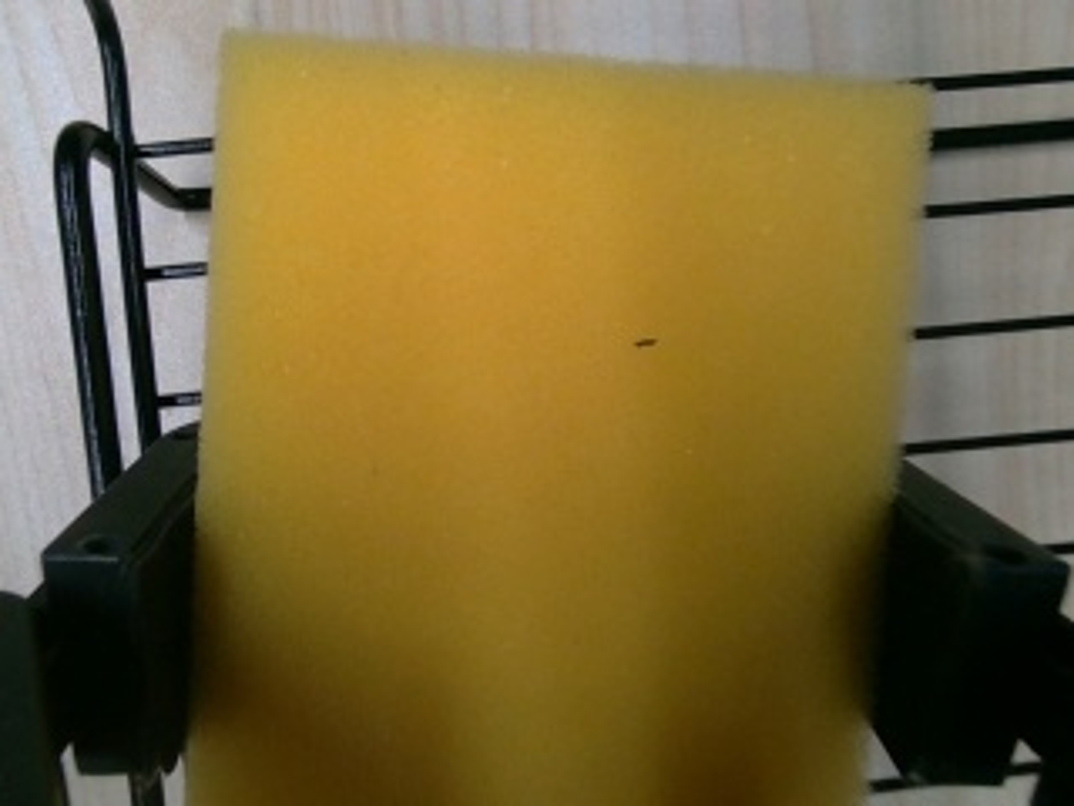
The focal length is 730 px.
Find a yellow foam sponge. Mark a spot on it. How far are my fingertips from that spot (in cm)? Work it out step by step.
Where the fingertips would meet: pixel (492, 445), depth ≈ 11.2 cm
Yellow foam sponge: pixel (548, 438), depth ≈ 6.0 cm
Ahead = object depth - fingertip depth = 6.0 - 11.2 = -5.2 cm
Right of the fingertips ≈ 0.0 cm
Down from the fingertips ≈ -0.4 cm
Total distance = √(ahead² + right² + down²) = √((-5.2)² + 0.0² + (-0.4)²) = 5.2 cm
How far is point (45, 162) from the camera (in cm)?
13.6
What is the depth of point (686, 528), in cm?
6.1
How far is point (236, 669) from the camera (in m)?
0.06
